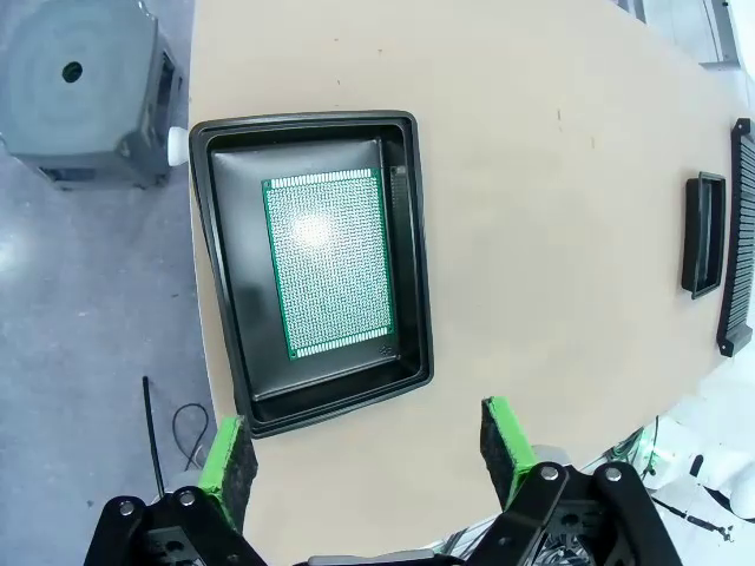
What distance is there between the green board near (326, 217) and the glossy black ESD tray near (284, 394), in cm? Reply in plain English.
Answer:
Approximately 12.3 cm.
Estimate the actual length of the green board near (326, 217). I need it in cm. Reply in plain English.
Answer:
I'd guess 12.0 cm.
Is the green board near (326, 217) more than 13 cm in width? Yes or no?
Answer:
no
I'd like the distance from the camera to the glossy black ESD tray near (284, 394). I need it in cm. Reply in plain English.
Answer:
About 28.3 cm from the camera.
